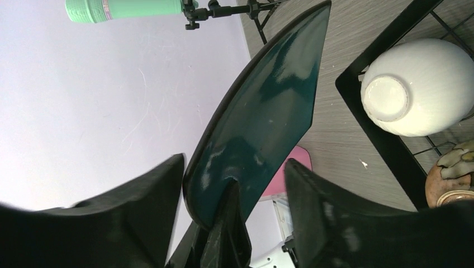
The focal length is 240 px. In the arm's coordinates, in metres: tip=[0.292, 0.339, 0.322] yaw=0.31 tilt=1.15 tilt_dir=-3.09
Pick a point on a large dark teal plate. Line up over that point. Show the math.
Large dark teal plate: pixel (259, 125)
Spot straight below the gripper: (233, 162)
Error right in the image ≈ -0.024 m (measured in the arm's xy plane; from this camera angle, the point appears right of the landing spot)
Error up in the image ≈ 0.004 m
Image right, in the arm's axes = (cos(yaw), sin(yaw)) = (cos(0.31), sin(0.31)) = (0.952, 0.305)
Image up, in the arm's axes = (-sin(yaw), cos(yaw)) = (-0.305, 0.952)
Move = error right × image right + error up × image up = -0.024 × (0.952, 0.305) + 0.004 × (-0.305, 0.952) = (-0.024, -0.004) m
Goal = tip + move = (0.292, 0.339) + (-0.024, -0.004) = (0.268, 0.335) m
Distance to move = √((-0.024)² + (-0.004)²) = 0.024 m
Already lined up (within 0.02 m)? 0.024 ≥ 0.02, so no
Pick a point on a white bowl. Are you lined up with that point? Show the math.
White bowl: pixel (417, 91)
Spot straight below the gripper: (233, 162)
Error right in the image ≈ -0.026 m (measured in the arm's xy plane; from this camera angle, the point appears right of the landing spot)
Error up in the image ≈ -0.009 m (measured in the arm's xy plane; from this camera angle, the point appears above the landing spot)
Image right, in the arm's axes = (cos(yaw), sin(yaw)) = (cos(0.31), sin(0.31)) = (0.952, 0.305)
Image up, in the arm's axes = (-sin(yaw), cos(yaw)) = (-0.305, 0.952)
Move = error right × image right + error up × image up = -0.026 × (0.952, 0.305) + (-0.009) × (-0.305, 0.952) = (-0.022, -0.016) m
Goal = tip + move = (0.292, 0.339) + (-0.022, -0.016) = (0.270, 0.323) m
Distance to move = √((-0.022)² + (-0.016)²) = 0.027 m
Lined up (within 0.02 m)? 0.027 ≥ 0.02, so no
